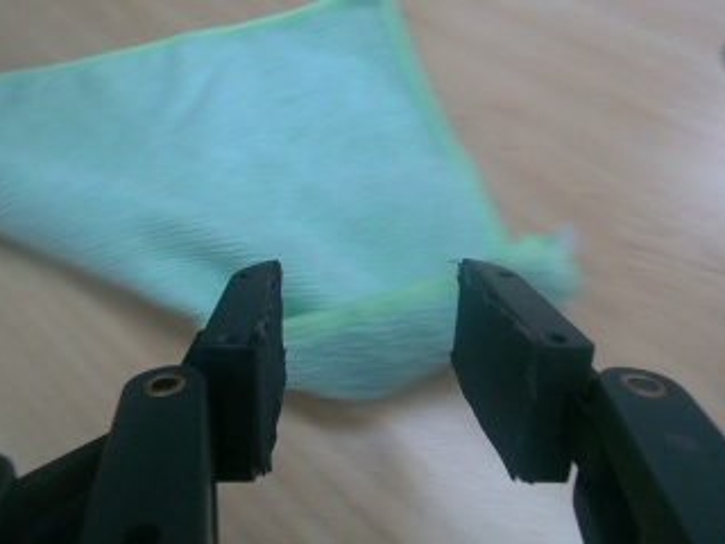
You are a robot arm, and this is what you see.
I want the one farther from the camera, the point at 354,23 or the point at 130,286.
The point at 354,23
Do you think the point at 23,323 or the point at 130,55 is closer to the camera?
The point at 23,323
Work out how far the point at 130,55 is from the point at 114,48. Answer in m.
0.012 meters
